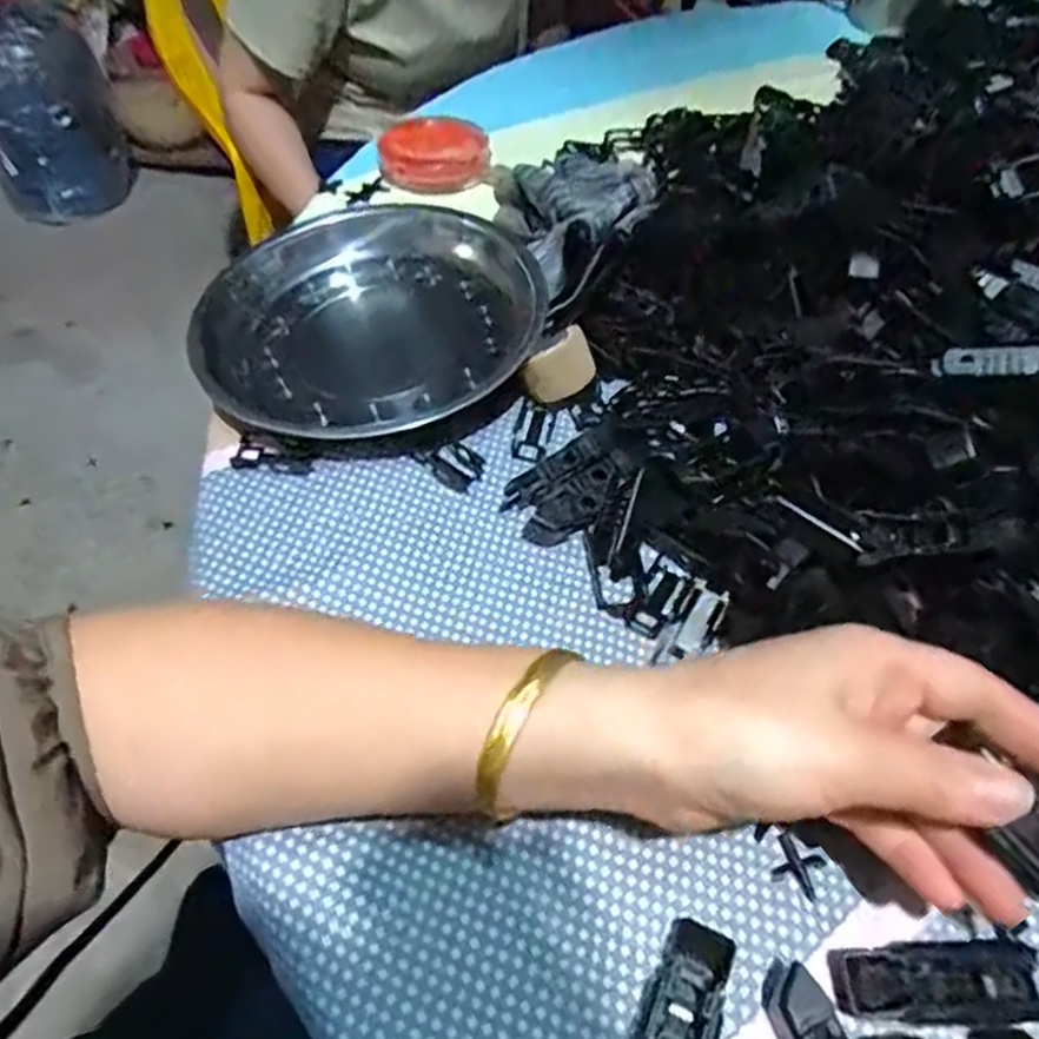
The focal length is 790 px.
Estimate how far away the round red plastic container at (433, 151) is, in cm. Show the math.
Edges: (377, 154), (491, 154)
Real size ≈ 8.0 cm
Size in pixels = 491 − 377 = 114 px
Depth = focal length × real size ÷ size in pixels = 790 × 8.0 ÷ 114 = 55.4 cm
